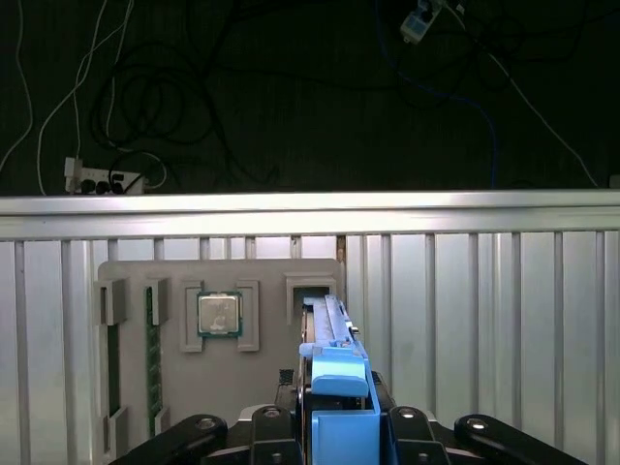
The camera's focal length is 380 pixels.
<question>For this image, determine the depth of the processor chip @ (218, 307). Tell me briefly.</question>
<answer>The depth is 314 millimetres.</answer>
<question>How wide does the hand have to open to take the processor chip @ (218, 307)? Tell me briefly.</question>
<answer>My estimate is 35 millimetres.</answer>
